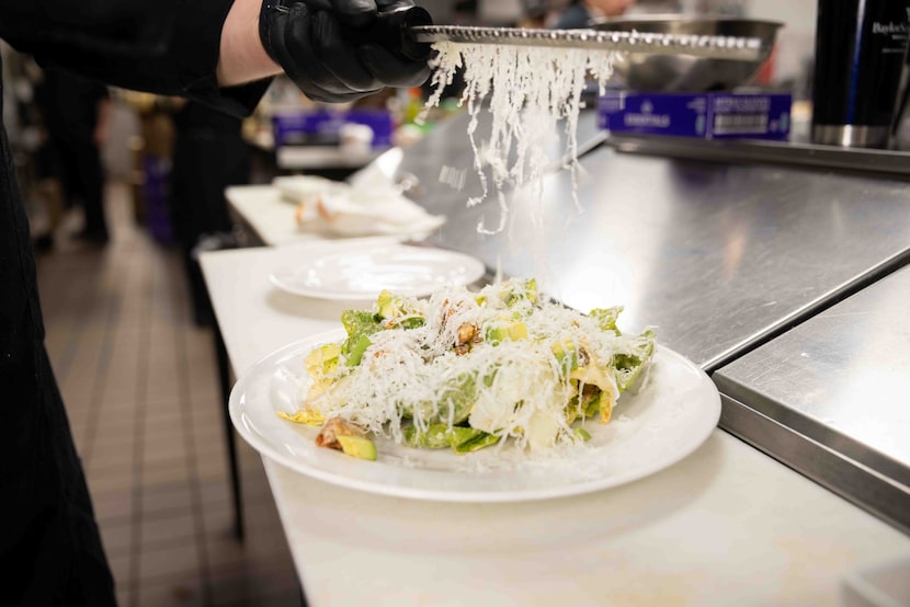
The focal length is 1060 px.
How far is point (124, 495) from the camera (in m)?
1.617
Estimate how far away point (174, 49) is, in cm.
93.4
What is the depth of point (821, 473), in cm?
72.2
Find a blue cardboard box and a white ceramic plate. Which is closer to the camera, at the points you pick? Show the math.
Blue cardboard box: pixel (696, 113), depth ≈ 122.3 cm
White ceramic plate: pixel (492, 468), depth ≈ 71.0 cm
Depths: 71.0 < 122.3
Answer: white ceramic plate
